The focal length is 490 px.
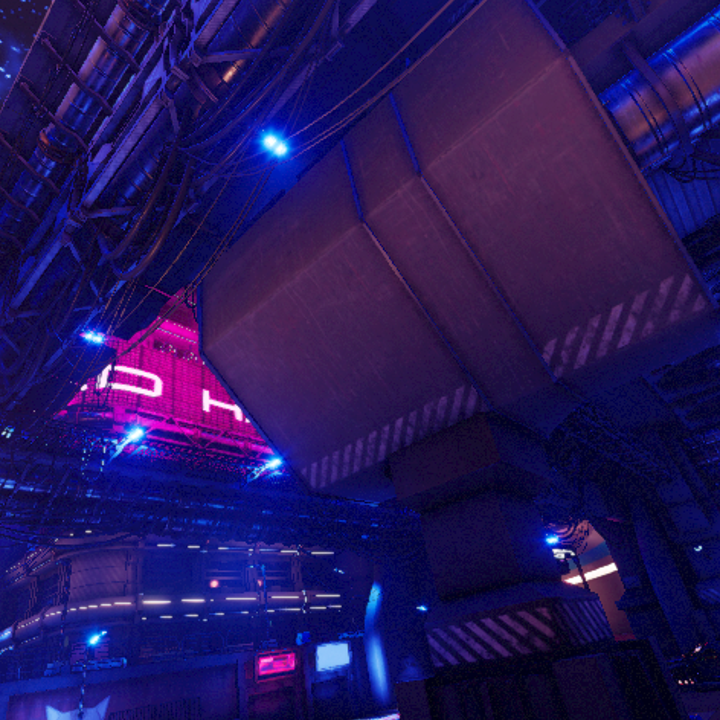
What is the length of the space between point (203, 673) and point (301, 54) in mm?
30410

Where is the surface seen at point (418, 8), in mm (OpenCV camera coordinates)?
(1665, -10154, 14639)

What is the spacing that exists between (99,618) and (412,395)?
29.2 meters

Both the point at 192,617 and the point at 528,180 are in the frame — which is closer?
the point at 528,180

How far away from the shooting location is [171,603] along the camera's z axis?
105 feet

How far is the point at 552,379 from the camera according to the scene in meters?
9.93

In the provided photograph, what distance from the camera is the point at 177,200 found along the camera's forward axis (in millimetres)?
10255

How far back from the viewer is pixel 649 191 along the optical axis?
827 cm

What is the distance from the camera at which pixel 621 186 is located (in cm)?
842

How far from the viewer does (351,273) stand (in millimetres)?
10605

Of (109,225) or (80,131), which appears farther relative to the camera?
(80,131)

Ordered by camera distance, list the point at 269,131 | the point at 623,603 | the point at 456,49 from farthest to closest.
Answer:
1. the point at 269,131
2. the point at 623,603
3. the point at 456,49

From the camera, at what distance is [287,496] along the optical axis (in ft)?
93.5

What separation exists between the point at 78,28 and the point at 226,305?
299 inches

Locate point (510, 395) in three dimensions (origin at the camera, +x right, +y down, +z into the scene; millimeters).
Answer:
(3151, 775, 10436)

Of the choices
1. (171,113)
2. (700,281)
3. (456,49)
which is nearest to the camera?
(700,281)

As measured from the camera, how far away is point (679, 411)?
25266 millimetres

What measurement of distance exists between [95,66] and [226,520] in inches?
864

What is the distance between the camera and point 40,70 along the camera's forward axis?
1348cm

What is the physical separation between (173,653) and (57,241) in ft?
77.9

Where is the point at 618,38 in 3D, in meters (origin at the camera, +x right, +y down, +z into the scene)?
(4.76, -5.92, 9.50)

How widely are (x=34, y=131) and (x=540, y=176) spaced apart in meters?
15.0

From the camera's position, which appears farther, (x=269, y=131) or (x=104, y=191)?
(x=269, y=131)
